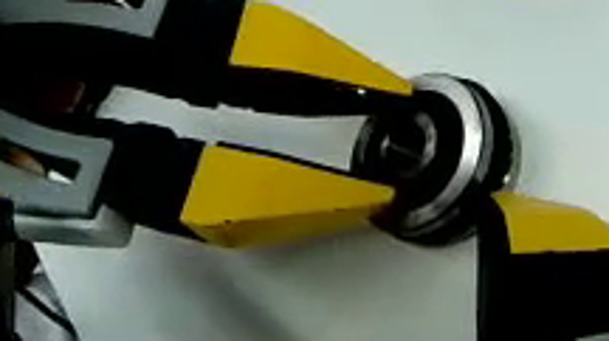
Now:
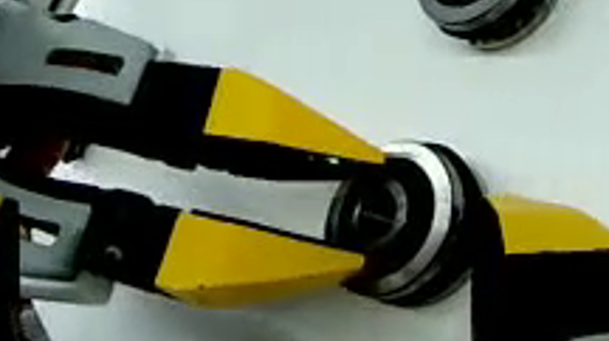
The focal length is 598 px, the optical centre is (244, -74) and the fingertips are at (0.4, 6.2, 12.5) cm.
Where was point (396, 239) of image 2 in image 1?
[424, 173]
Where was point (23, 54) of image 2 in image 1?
out of view
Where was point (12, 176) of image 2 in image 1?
[30, 115]
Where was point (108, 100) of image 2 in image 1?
[131, 33]
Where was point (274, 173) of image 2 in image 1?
[298, 109]
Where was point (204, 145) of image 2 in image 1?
[228, 78]
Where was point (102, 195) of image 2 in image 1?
[125, 129]
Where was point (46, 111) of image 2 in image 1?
[65, 50]
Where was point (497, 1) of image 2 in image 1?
out of view
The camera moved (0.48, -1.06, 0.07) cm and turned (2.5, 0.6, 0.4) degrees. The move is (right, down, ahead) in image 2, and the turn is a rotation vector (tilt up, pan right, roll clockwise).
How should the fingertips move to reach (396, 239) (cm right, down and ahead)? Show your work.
In image 1: (424, 173)
Lens distortion: too large to triangulate
Depth ≈ 12.1 cm
Right of the camera ≈ 3.5 cm
Down from the camera ≈ 7.2 cm
Offset = (right, down, depth) − fingertips = (3.5, 7.2, 12.1) − (0.4, 6.2, 12.5) = (3.1, 1.0, -0.4) cm
Between the fingers? maybe
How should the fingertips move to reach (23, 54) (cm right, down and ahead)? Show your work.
In image 1: out of view, so can't triangulate
Depth ≈ 16.5 cm
Right of the camera ≈ -6.5 cm
Down from the camera ≈ 3.8 cm
Offset = (right, down, depth) − fingertips = (-6.5, 3.8, 16.5) − (0.4, 6.2, 12.5) = (-6.9, -2.4, 4.0) cm
Between the fingers? no
